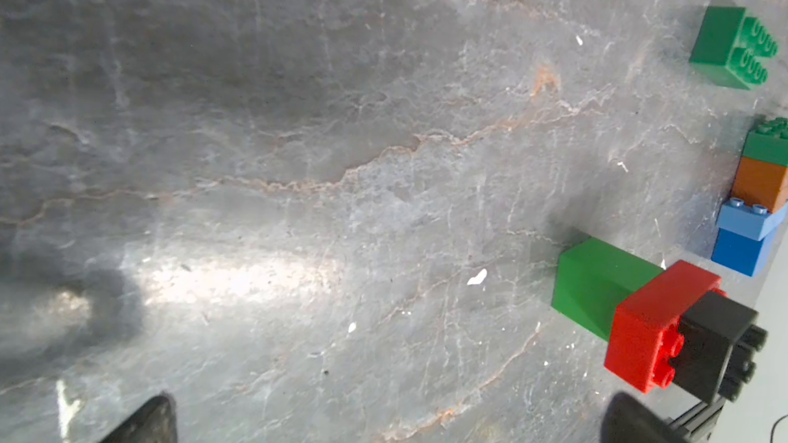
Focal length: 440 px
Query: In the direction the gripper is pointing, how far off is the blue brick at <742, 252>? Give it in millimetres.
Result: 244 millimetres
Query: In the direction the gripper is pointing, how far off is the green square brick at <781, 139>? Give it in millimetres.
Result: 257 millimetres
Query: Find the left/right offset of the green square brick at <781, 139> relative to the tips of the gripper. Give it in millimetres.
Result: 317 millimetres to the right
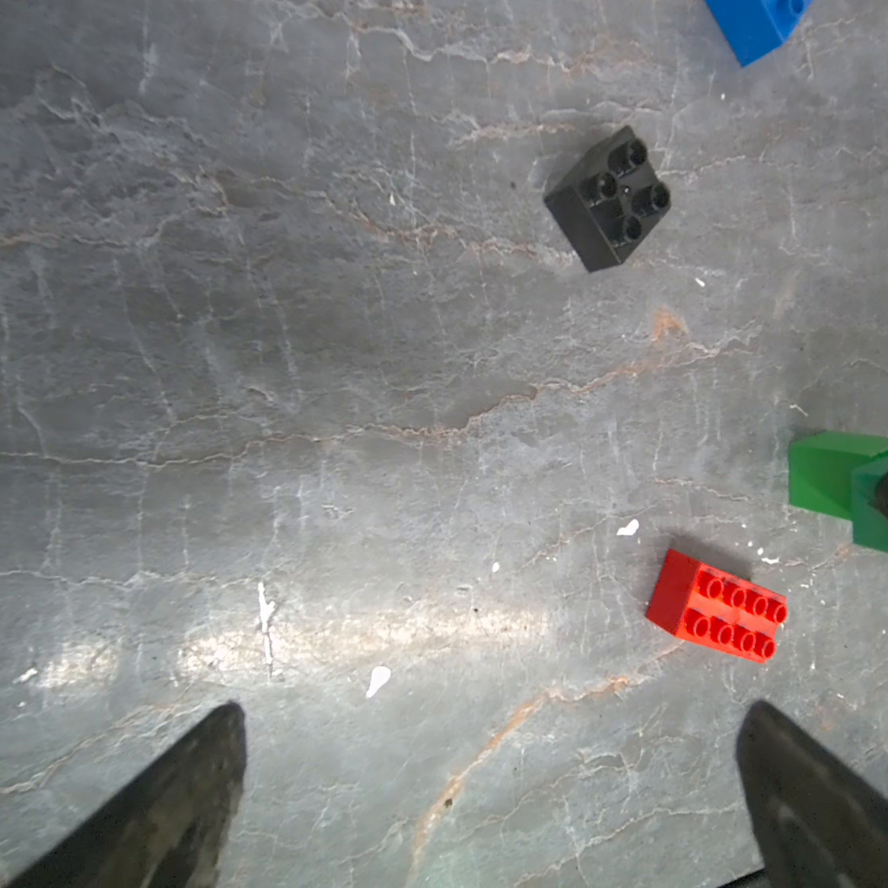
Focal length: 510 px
Query: In the direction the gripper is pointing, how far off is the green square brick at <825, 458>? Give it in millimetres.
Result: 147 millimetres
Query: In the direction the gripper is pointing, how far off is the blue brick at <759, 4>? Give it in millimetres.
Result: 182 millimetres
Query: Find the left/right offset of the green square brick at <825, 458> relative to the tips of the gripper. Give it in millimetres.
Result: 159 millimetres to the right
